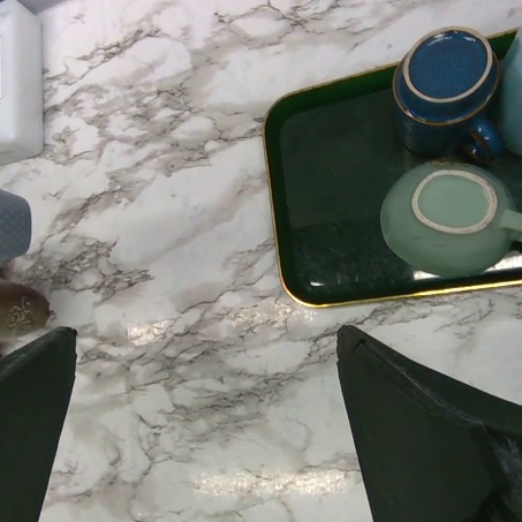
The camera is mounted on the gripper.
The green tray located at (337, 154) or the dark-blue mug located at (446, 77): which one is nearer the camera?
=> Closer: the dark-blue mug
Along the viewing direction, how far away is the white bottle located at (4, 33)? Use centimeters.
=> The depth is 47.6cm.
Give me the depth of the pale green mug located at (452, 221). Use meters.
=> Somewhere near 0.289m.
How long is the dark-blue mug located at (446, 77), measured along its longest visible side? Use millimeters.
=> Roughly 86mm.
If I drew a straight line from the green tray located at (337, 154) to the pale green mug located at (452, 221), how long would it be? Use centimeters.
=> That's roughly 12.6cm.
